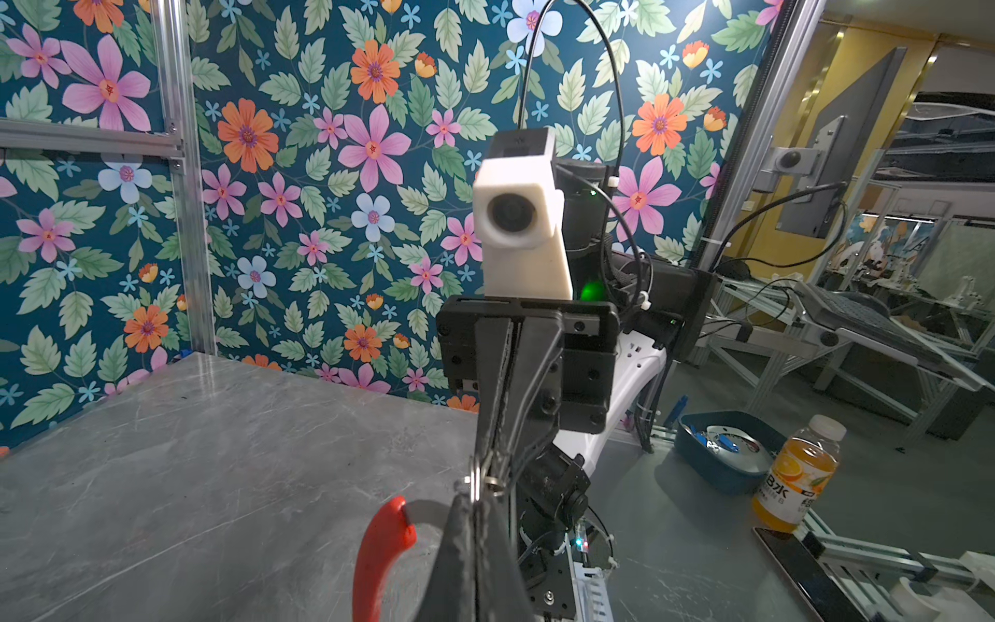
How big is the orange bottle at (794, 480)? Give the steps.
Real size ~ 19.9 cm
Endpoints: (767, 525), (834, 419)
Apparent size = sqrt((834 - 767)**2 + (525 - 419)**2) = 125 px
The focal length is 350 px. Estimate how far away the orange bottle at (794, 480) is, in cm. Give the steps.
Distance from the camera = focal length * real size / apparent size = 350 * 19.9 / 125 = 55.7 cm
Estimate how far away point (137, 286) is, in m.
0.65
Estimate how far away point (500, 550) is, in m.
0.07
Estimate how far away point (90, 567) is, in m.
0.38
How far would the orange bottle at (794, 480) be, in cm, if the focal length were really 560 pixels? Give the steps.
Distance from the camera = focal length * real size / apparent size = 560 * 19.9 / 125 = 89.2 cm
